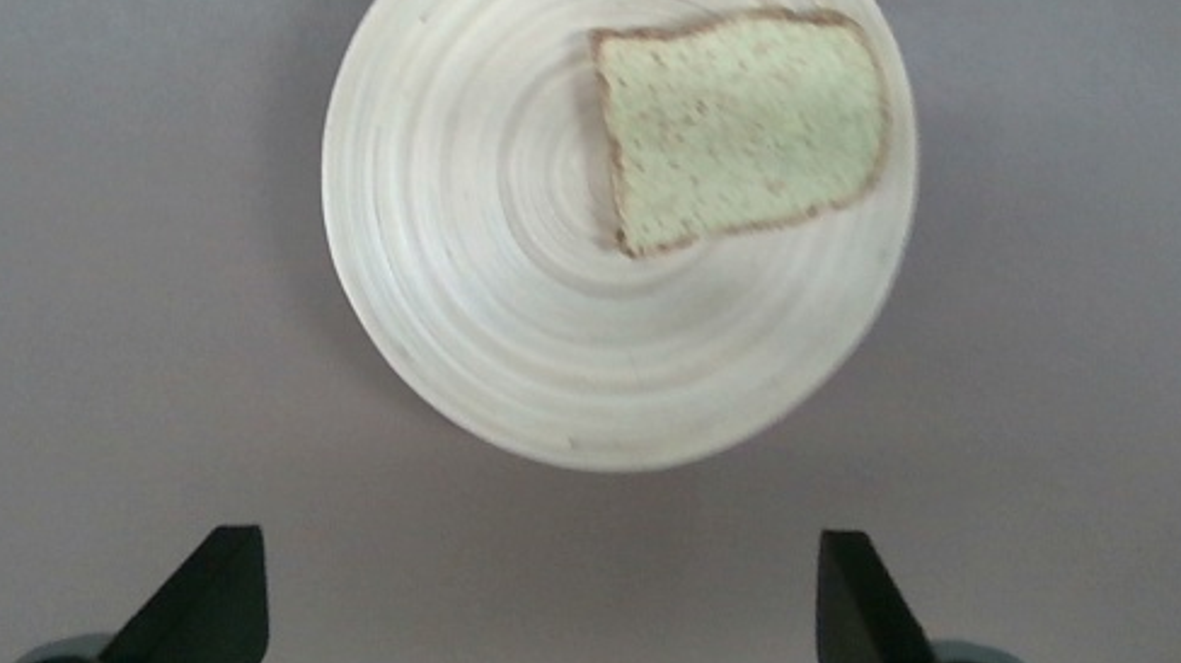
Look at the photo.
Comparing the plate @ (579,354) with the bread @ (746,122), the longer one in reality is the plate.
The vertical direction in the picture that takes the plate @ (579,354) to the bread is up.
